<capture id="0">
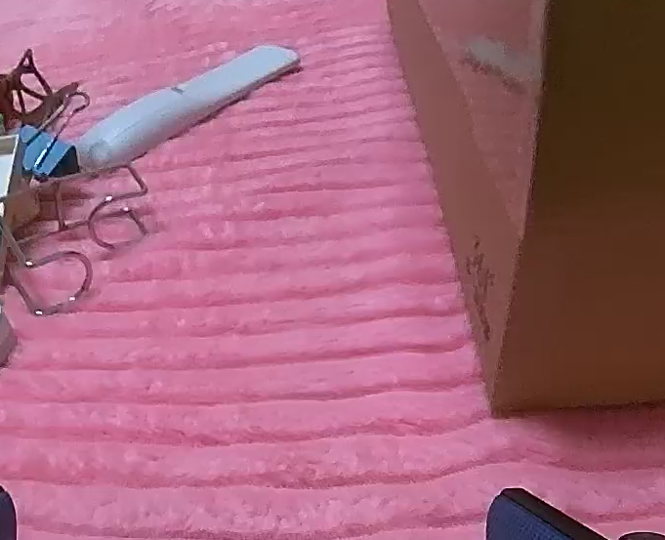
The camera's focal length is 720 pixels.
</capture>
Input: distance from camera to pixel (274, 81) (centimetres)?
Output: 43.0 cm
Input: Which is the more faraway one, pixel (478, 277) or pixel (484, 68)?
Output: pixel (478, 277)
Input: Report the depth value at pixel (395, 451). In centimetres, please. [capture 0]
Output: 21.0 cm
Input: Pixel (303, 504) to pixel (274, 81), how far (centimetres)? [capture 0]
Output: 29.3 cm
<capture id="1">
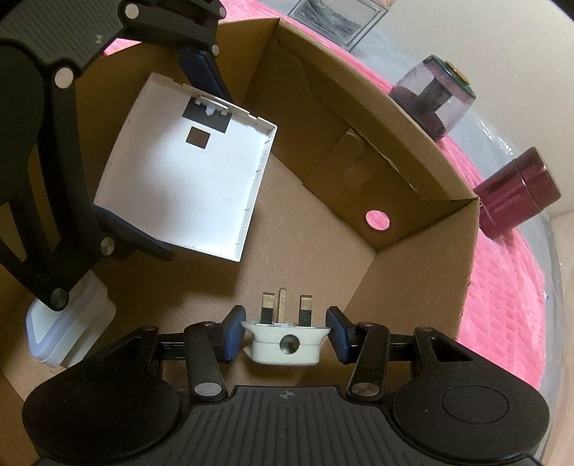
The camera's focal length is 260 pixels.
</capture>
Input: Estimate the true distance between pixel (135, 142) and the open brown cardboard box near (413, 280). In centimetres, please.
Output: 19.3 cm
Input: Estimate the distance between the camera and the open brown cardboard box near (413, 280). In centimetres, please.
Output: 17.2 cm
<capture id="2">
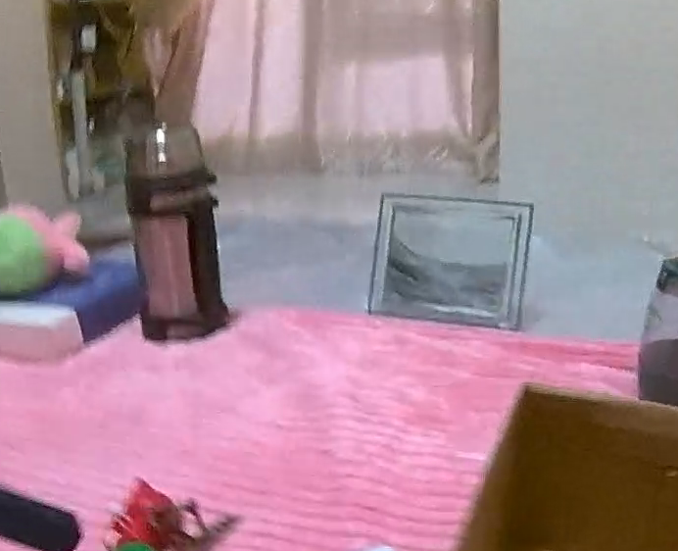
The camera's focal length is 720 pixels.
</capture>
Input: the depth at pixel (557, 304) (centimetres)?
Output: 103.6 cm
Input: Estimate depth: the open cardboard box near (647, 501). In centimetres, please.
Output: 43.8 cm
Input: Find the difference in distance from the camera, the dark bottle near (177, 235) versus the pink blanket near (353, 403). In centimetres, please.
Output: 23.5 cm
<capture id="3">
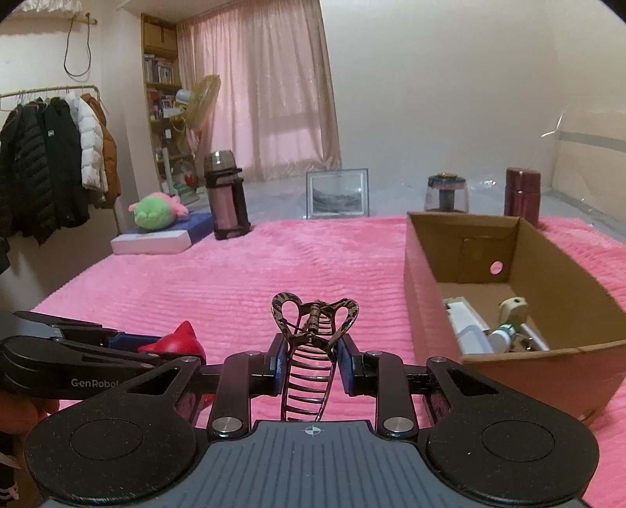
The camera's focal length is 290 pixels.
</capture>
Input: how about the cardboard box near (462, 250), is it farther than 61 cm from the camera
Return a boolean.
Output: false
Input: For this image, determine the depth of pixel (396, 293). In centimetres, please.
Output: 48.6 cm
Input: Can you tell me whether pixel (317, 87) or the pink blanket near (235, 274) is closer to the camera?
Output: the pink blanket near (235, 274)
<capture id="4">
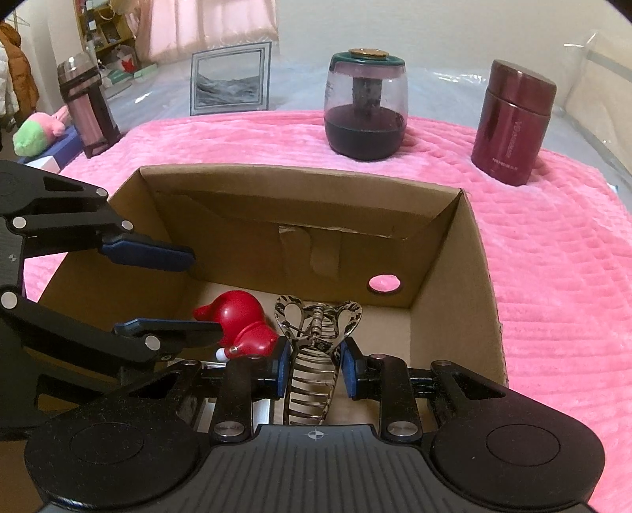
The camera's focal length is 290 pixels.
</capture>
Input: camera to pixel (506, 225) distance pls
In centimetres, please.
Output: 31.4 cm
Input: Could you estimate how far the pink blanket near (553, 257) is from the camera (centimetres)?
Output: 27.7 cm
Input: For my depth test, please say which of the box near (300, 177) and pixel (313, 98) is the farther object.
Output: pixel (313, 98)
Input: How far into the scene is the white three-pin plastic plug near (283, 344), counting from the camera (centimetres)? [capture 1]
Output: 12.0 cm
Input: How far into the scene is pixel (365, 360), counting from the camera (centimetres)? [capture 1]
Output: 7.4 cm
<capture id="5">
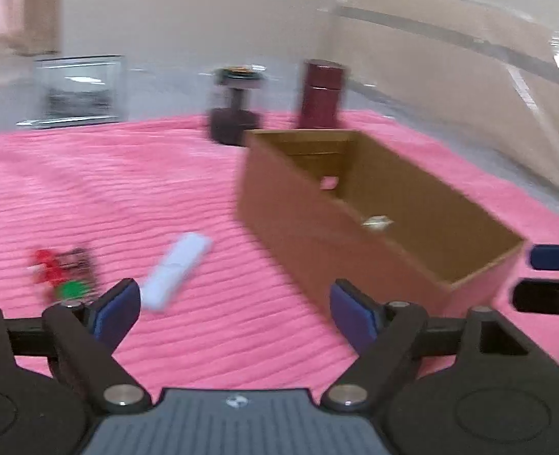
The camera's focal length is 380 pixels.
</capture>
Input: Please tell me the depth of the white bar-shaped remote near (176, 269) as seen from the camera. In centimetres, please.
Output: 43.7 cm
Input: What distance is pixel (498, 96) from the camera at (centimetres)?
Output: 107.9 cm
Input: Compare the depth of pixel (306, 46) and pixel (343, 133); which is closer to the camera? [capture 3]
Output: pixel (343, 133)
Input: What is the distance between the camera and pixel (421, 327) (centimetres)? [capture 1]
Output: 9.2 cm
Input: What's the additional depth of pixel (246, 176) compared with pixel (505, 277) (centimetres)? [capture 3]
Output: 189.9 cm
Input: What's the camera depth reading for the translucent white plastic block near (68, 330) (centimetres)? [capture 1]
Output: 9.8 cm
